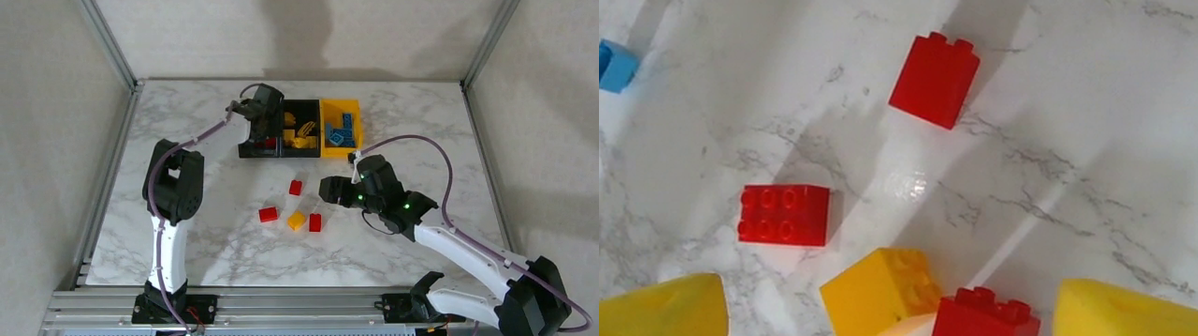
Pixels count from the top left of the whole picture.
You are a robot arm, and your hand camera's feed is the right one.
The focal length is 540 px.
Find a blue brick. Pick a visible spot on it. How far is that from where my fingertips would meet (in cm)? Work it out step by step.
Where the fingertips would meet: pixel (890, 304), depth ≈ 9.3 cm
Blue brick: pixel (611, 65), depth ≈ 41.4 cm
Ahead = object depth - fingertip depth = 41.4 - 9.3 = 32.1 cm
Right of the fingertips ≈ -21.4 cm
Down from the fingertips ≈ -6.1 cm
Total distance = sqrt(ahead^2 + right^2 + down^2) = sqrt(32.1^2 + (-21.4)^2 + (-6.1)^2) = 39.1 cm
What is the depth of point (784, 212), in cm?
28.3
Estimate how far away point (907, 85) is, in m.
0.27
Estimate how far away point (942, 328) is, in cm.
20.8
